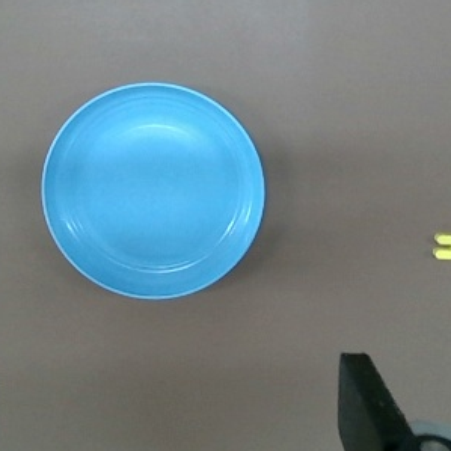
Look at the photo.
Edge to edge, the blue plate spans 0.197 m.
